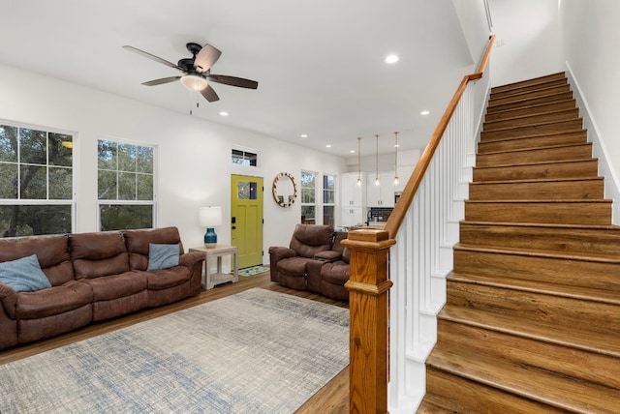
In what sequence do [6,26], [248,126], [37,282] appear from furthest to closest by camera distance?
[248,126], [37,282], [6,26]

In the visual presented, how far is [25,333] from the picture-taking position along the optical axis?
8.76 feet

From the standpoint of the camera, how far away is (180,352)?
2.54m

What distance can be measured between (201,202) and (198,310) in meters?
2.09

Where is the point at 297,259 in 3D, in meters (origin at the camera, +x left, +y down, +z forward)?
(0.19, 0.83, 4.61)

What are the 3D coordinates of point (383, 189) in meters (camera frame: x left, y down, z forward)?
(-2.02, -0.50, 8.16)

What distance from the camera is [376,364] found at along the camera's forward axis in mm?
1003

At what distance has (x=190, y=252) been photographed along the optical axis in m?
4.33

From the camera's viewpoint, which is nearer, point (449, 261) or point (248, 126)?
point (449, 261)

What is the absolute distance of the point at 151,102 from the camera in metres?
4.27

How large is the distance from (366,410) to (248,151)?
5.52m

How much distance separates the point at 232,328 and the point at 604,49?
3.98m

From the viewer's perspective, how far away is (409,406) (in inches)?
50.3

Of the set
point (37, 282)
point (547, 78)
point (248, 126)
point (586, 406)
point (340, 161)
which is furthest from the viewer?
point (340, 161)

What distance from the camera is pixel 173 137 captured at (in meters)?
4.70

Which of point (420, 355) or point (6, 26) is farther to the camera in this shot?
point (6, 26)

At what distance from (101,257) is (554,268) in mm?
4420

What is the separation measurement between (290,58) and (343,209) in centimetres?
587

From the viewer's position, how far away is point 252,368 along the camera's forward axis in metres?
2.29

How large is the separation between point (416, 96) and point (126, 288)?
4.32 metres

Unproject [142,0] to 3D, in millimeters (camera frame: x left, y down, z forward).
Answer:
(1222, -1512, 2156)

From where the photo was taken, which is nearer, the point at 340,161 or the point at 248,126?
the point at 248,126

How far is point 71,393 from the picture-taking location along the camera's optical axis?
199 centimetres
